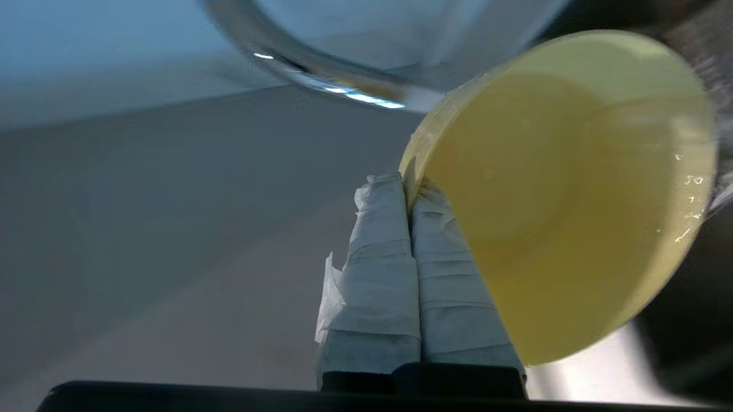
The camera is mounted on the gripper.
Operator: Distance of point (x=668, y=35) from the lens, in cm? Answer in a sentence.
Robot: The depth is 46.5 cm.
